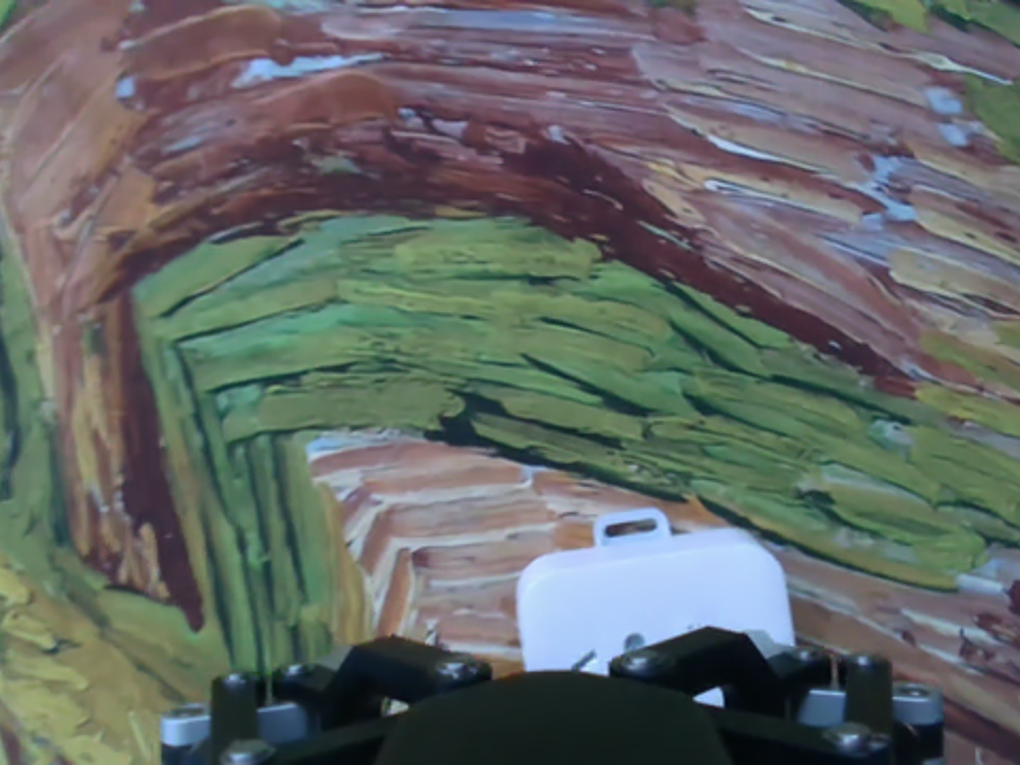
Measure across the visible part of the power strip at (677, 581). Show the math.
True size ≈ 7.1 cm
Edges: (518, 603), (783, 567)
Size in the image = √((783 - 518)² + (603 - 567)²) = 267 px
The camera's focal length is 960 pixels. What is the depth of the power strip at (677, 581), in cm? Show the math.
Depth = focal length × true size / size in the image = 960 × 7.1 / 267 = 25.5 cm
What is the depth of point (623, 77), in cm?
28.2
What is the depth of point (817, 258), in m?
0.285
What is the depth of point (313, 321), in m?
0.279
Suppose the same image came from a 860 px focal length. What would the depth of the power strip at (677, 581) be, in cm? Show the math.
Depth = focal length × true size / size in the image = 860 × 7.1 / 267 = 22.9 cm
